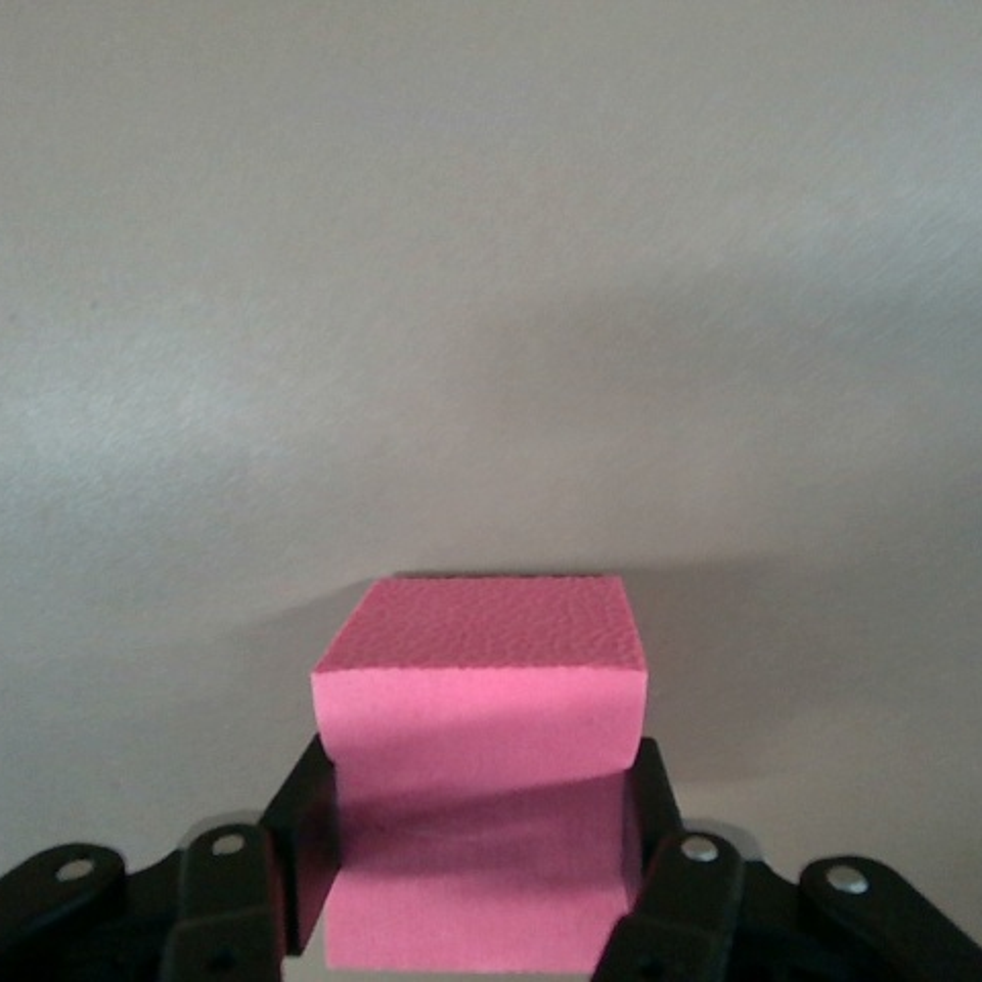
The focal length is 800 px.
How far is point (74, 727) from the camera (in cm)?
20.3
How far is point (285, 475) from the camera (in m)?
0.193
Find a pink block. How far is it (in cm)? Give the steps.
Location: (479, 704)
Edge pixels: (338, 774), (620, 774)
Size in the image = 620 − 338 = 282 px
Physical size ≈ 5.2 cm
Depth = focal length × physical size / size in the image = 800 × 5.2 / 282 = 14.8 cm
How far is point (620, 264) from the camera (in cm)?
18.5
